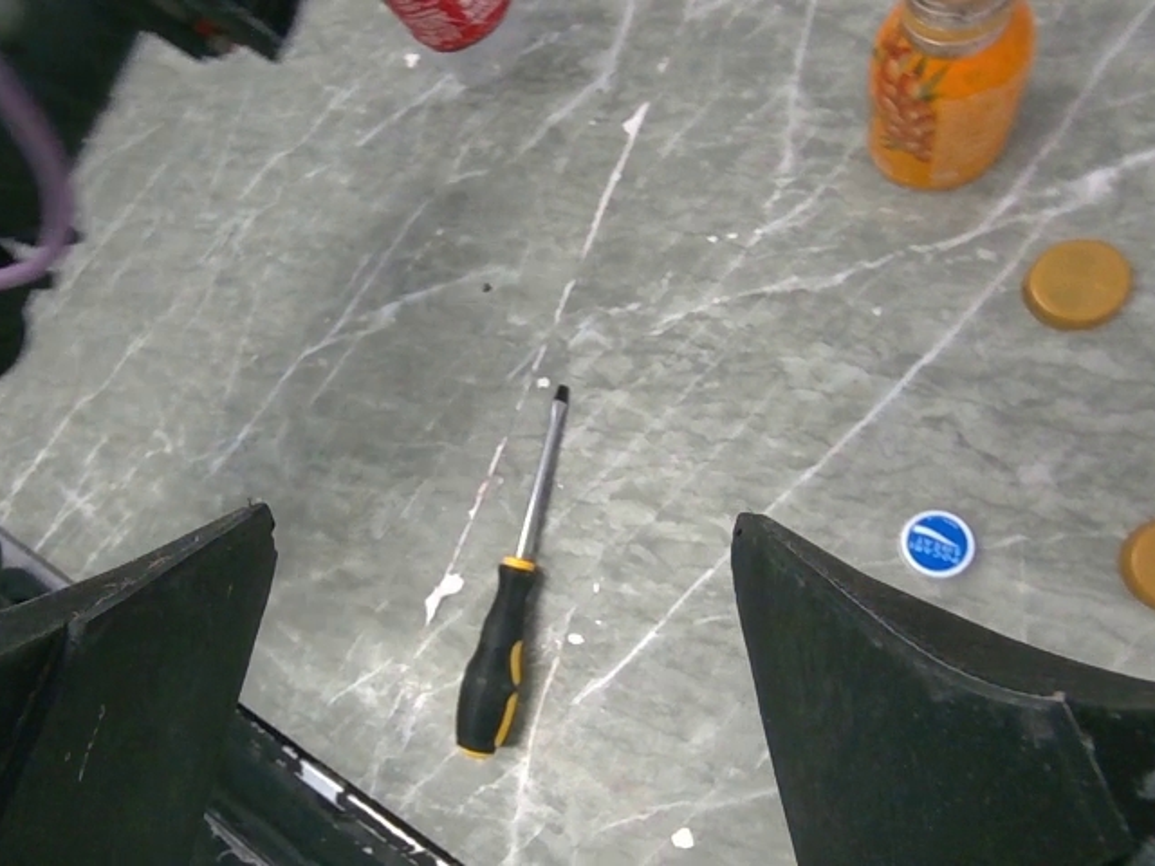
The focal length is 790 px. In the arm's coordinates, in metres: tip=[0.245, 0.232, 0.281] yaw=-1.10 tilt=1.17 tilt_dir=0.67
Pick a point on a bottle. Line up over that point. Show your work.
Bottle: at (951, 55)
Spot straight below the gripper: (746, 591)
Gap right in the image: about 0.111 m
Gap up in the image: about 0.200 m
Image right, in the arm's axes = (cos(yaw), sin(yaw)) = (cos(-1.10), sin(-1.10)) = (0.454, -0.891)
Image up, in the arm's axes = (-sin(yaw), cos(yaw)) = (0.891, 0.454)
Move = gap right * image right + gap up * image up = 0.111 * (0.454, -0.891) + 0.200 * (0.891, 0.454) = (0.229, -0.008) m
Goal = tip + move = (0.245, 0.232) + (0.229, -0.008) = (0.474, 0.224) m
Distance to move = sqrt(0.229^2 + (-0.008)^2) = 0.229 m
Lined up before moving (within 0.02 m)? 0.229 >= 0.02, so no
